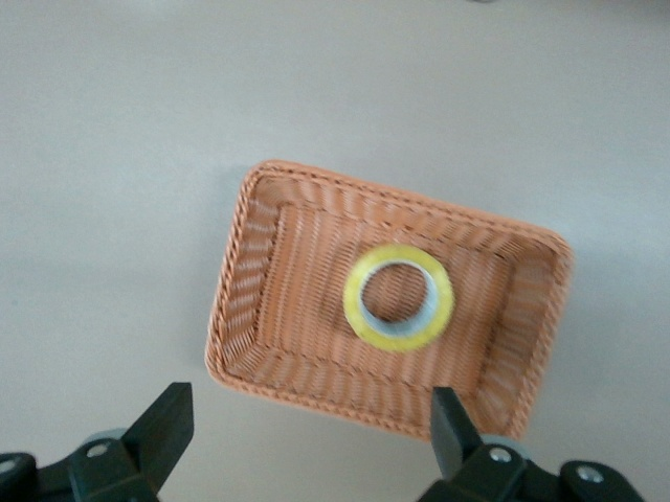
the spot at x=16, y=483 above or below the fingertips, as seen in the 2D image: Below
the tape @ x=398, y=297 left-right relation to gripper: Right
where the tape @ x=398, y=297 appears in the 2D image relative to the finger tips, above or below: Above
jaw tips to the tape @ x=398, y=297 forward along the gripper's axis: 31.2 cm
